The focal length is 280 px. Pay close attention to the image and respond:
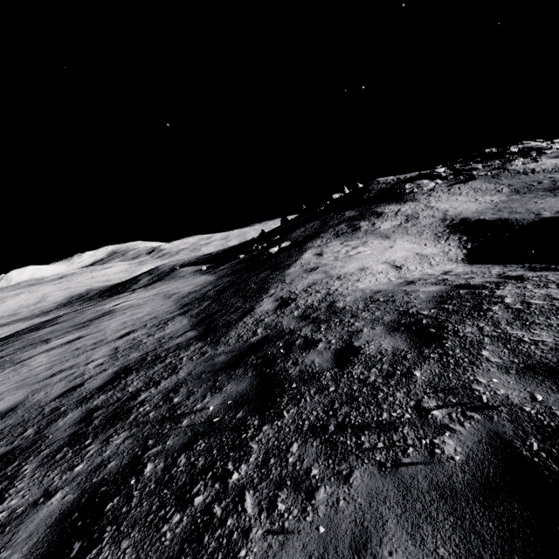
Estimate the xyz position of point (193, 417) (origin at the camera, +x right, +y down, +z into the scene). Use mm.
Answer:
(-1047, 1684, 3400)

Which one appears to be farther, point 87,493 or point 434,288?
point 434,288

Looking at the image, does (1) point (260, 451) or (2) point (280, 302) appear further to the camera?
(2) point (280, 302)

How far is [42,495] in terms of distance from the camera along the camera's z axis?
9.33 ft

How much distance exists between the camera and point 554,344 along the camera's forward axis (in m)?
2.70

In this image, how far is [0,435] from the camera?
4.63m

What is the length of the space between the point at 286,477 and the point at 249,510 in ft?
1.09

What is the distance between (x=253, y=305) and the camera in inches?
314

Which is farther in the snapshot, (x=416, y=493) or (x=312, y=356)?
(x=312, y=356)

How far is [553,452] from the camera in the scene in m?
1.71

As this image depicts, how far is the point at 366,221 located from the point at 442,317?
16.5m

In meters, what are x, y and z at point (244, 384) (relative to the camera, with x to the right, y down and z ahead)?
(-0.48, 1.44, 3.83)

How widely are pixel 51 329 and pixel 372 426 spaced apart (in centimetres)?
1688

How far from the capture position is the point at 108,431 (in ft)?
12.2

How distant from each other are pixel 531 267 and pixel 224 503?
7732 mm

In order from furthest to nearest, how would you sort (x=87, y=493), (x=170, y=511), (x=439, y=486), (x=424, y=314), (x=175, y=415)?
(x=424, y=314)
(x=175, y=415)
(x=87, y=493)
(x=170, y=511)
(x=439, y=486)

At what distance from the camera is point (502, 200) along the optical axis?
642 inches

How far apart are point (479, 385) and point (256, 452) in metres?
2.05

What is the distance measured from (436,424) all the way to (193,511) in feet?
6.45

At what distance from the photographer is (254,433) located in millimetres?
2746

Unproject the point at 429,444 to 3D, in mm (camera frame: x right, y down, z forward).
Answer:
(1085, 1193, 2025)

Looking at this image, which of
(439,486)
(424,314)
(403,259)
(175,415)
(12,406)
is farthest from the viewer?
(403,259)

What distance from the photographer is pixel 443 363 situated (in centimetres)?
292
